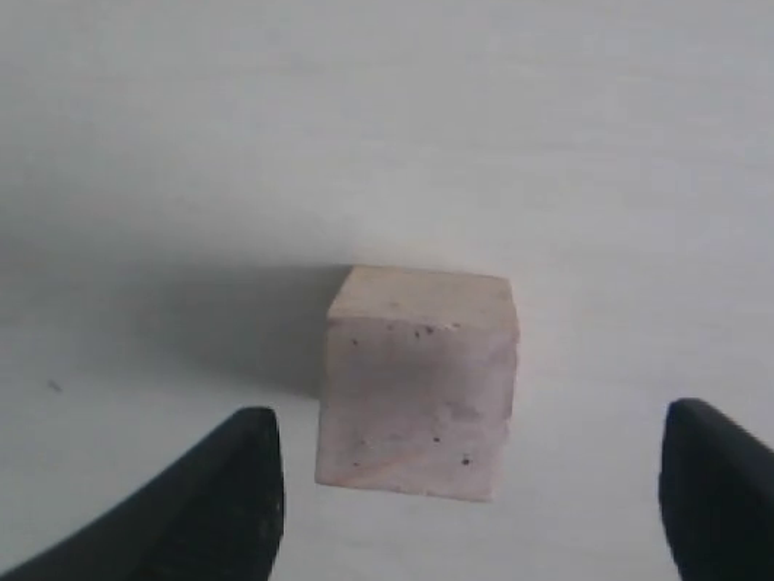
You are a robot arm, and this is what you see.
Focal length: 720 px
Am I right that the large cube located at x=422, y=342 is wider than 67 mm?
no
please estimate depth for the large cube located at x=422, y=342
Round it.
Around 14 cm.
